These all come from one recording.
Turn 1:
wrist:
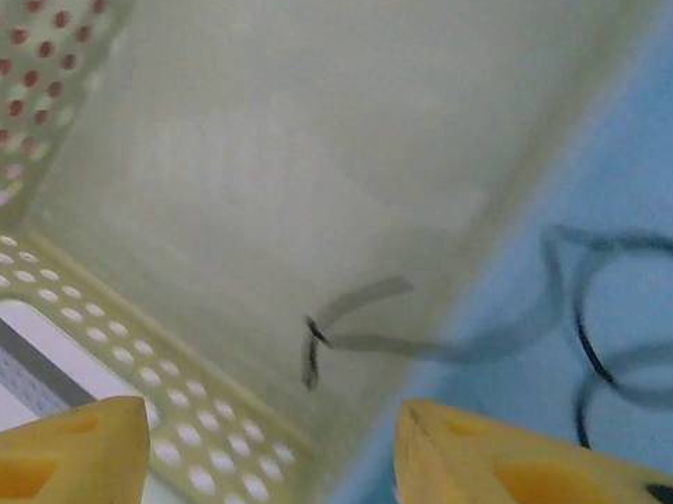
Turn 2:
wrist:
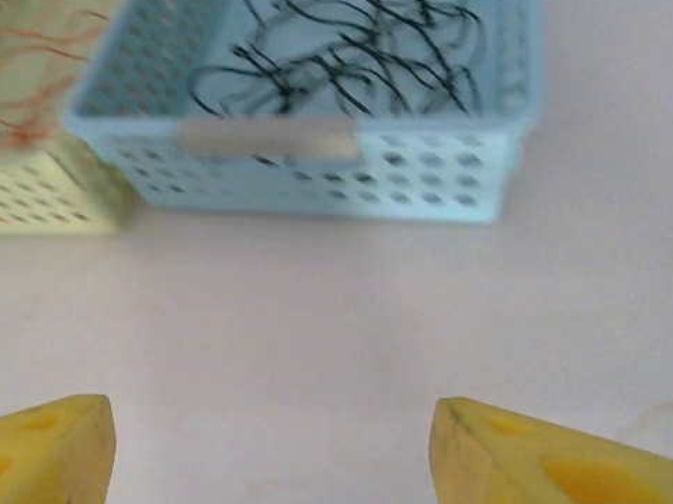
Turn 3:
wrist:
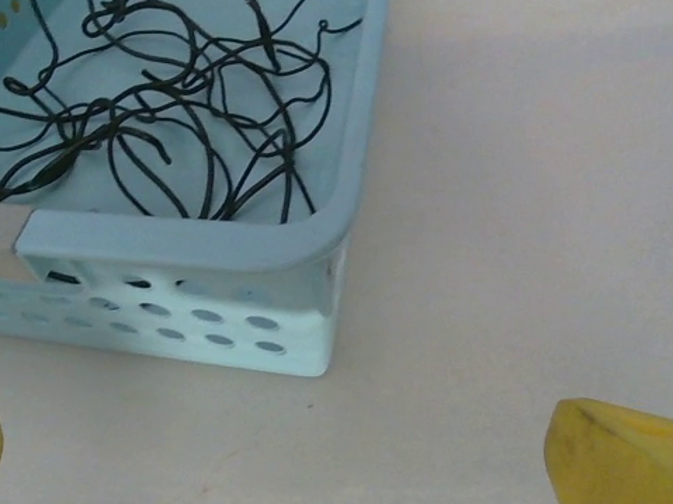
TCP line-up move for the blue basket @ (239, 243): left 6 mm, then up 24 mm
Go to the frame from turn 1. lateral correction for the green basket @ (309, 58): right
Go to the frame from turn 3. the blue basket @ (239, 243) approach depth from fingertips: 19 mm
